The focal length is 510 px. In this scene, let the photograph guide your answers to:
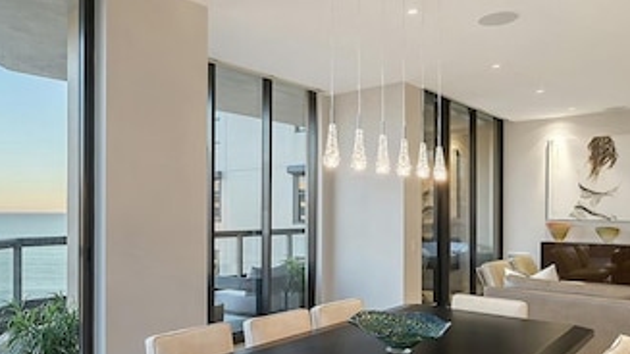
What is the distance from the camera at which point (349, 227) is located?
611 centimetres

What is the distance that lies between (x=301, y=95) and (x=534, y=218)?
4.43 meters

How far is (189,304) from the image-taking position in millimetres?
3392

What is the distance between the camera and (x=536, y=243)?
8.25 metres

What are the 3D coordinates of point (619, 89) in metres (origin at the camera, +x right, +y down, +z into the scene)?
(3.57, -1.00, 6.56)

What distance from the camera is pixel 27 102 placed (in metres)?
2.84

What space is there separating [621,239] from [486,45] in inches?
178

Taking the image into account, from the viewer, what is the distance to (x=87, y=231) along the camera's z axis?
9.72 feet

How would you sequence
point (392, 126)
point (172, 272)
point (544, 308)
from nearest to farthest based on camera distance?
point (172, 272) < point (544, 308) < point (392, 126)

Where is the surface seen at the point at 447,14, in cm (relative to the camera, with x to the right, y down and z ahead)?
(96, -119, 404)

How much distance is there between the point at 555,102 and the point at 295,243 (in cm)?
406

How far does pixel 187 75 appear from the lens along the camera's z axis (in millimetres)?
3490

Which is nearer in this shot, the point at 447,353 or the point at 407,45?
the point at 447,353

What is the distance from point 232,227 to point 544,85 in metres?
3.97

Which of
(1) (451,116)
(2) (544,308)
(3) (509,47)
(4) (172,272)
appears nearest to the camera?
(4) (172,272)

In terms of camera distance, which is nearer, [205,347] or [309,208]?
[205,347]

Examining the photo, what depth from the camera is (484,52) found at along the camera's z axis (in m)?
5.01

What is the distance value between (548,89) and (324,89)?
8.71ft

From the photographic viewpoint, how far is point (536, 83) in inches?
244

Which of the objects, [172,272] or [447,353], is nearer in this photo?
[447,353]

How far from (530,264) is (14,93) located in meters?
5.72

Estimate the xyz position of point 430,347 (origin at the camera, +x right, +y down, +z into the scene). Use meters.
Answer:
(0.53, 0.80, 2.37)

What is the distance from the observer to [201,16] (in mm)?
3654
